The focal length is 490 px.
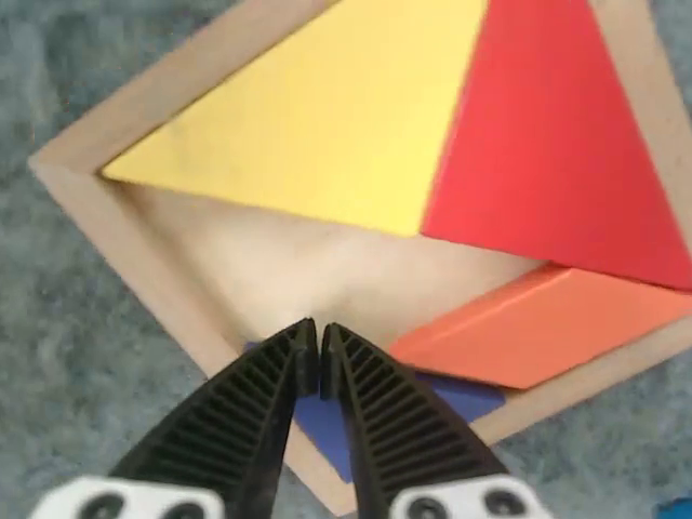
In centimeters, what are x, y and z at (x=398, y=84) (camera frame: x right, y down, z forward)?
(0.8, -3.5, 9.7)

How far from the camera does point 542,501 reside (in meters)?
0.15

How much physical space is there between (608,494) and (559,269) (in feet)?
0.27

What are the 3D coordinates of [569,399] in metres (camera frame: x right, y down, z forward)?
(0.054, 0.036, 0.126)

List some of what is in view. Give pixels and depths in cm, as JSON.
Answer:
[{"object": "yellow triangle", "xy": [324, 141], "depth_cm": 10.1}, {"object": "square wooden tray", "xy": [119, 260], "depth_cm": 11.0}, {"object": "red triangle", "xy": [542, 162], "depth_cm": 10.3}]

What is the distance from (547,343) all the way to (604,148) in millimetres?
47

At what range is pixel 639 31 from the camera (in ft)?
0.32

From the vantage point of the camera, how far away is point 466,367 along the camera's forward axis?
0.12 metres

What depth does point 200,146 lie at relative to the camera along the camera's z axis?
0.10 m

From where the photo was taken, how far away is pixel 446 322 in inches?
4.74

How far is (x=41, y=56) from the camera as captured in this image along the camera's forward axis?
0.10 m

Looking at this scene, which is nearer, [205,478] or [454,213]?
[205,478]

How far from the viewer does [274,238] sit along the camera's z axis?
115 millimetres

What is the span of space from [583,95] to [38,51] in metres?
0.11

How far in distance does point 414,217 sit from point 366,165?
0.051 feet

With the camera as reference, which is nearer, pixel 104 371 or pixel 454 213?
pixel 454 213

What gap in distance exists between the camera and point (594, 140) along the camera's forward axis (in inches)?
4.02
